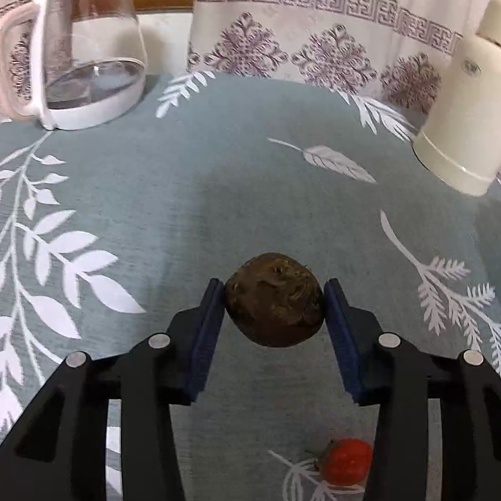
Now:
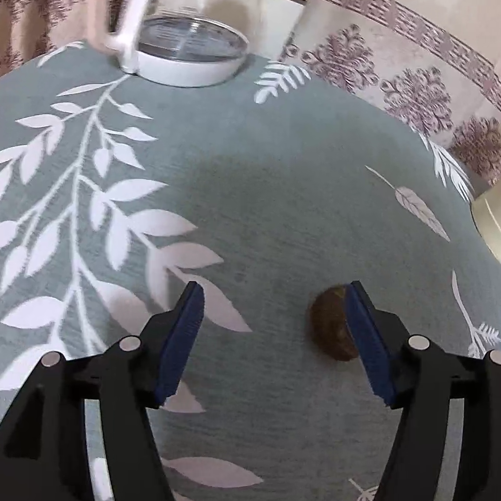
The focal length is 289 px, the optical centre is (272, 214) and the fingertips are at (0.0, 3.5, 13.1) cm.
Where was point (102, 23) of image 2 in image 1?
[13, 96]
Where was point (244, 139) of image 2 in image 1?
[146, 152]
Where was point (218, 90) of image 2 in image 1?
[125, 118]
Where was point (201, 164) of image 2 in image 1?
[104, 185]
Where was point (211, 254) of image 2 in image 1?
[108, 255]
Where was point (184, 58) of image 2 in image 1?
[92, 100]
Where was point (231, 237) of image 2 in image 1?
[125, 237]
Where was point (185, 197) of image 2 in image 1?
[90, 216]
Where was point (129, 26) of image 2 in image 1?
[36, 92]
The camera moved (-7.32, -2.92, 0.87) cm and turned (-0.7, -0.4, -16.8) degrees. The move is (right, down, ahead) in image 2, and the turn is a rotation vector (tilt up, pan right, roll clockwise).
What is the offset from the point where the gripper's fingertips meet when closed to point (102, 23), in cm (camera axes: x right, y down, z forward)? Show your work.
Same point in image 1: (13, 96)
Lens distortion: too large to triangulate
Estimated depth ~ 17.8 cm
Right of the camera ~ -14.9 cm
Down from the camera ~ -16.9 cm
Offset = (right, down, depth) - fingertips = (-14.9, -16.9, 17.8) - (0.0, 3.5, 13.1) = (-14.9, -20.4, 4.7) cm
Between the fingers? no
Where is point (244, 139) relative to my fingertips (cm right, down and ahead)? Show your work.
Same point in image 1: (146, 152)
Lens distortion: too large to triangulate
Estimated depth ~ 23.4 cm
Right of the camera ~ -2.3 cm
Down from the camera ~ -6.3 cm
Offset = (right, down, depth) - fingertips = (-2.3, -6.3, 23.4) - (0.0, 3.5, 13.1) = (-2.3, -9.8, 10.3) cm
Between the fingers? no
